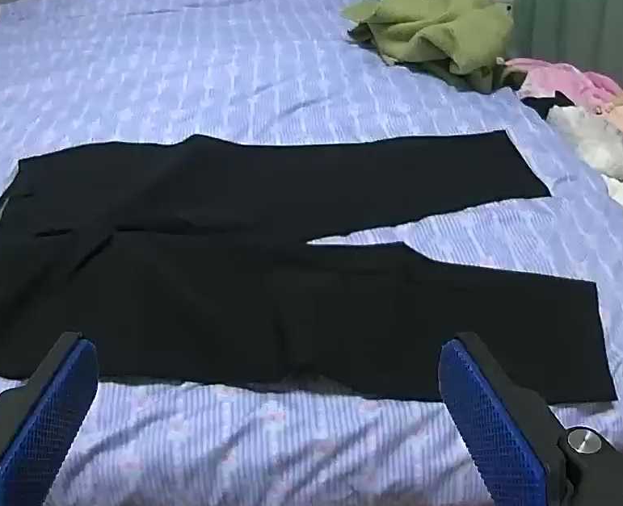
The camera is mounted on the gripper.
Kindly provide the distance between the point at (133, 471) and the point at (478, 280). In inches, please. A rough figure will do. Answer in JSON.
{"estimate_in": 19}
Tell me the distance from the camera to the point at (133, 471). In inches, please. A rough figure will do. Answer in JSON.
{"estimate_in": 18}
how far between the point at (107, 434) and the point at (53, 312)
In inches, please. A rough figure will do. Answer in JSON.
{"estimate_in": 7}
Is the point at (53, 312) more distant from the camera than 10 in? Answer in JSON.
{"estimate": true}
